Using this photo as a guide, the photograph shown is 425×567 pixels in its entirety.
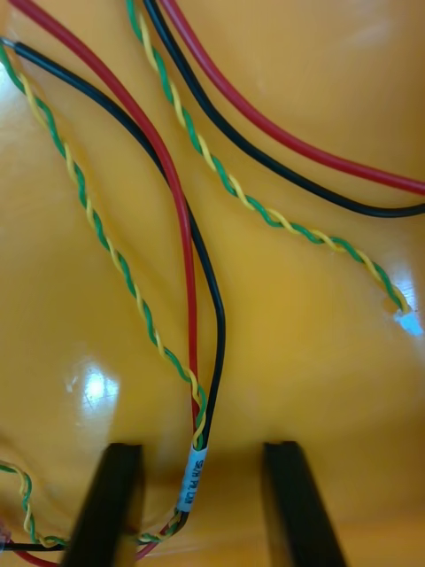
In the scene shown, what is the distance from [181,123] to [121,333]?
0.154ft

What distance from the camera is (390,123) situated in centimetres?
6.2

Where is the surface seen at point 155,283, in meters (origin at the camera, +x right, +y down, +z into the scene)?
(-0.011, 0.000, 0.075)

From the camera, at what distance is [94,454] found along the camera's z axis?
9.9 centimetres

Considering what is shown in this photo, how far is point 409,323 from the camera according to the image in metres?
0.077

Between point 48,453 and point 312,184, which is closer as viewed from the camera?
point 312,184

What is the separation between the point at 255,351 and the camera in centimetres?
8.3

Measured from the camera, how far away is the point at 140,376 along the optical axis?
0.087 metres

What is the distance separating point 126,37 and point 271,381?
78mm

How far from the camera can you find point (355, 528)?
0.113 meters

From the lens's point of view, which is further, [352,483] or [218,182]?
[352,483]

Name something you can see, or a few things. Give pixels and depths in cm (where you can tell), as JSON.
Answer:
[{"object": "green-and-yellow twisted cable", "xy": [110, 248]}, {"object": "white label", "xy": [190, 478], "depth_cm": 9.5}]

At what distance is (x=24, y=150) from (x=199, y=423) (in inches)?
2.84

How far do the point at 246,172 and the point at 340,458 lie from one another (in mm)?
86

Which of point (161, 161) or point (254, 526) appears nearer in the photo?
point (161, 161)

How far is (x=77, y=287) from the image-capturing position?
7.6cm

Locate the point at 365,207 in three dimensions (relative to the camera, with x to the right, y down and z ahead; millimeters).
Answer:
(31, -14, 66)

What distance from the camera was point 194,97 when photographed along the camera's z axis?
6.0 centimetres
